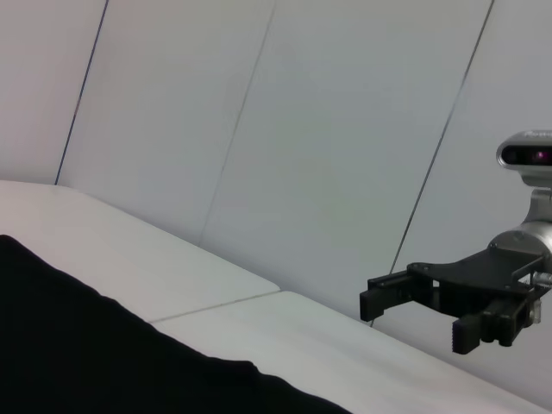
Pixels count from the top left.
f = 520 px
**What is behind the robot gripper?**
Behind it is a plain, pale wall made of large panels with seams between them.

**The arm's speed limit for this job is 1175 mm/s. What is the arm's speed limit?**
The arm's speed limit is 1175 mm/s.

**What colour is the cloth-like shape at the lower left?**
It is black.

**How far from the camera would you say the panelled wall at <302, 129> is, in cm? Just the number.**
98.0

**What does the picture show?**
A tilted view shows a robot arm's black gripper with a small camera above it, beside white tabletops, a pale panelled wall and a dark cloth-like shape in the foreground.

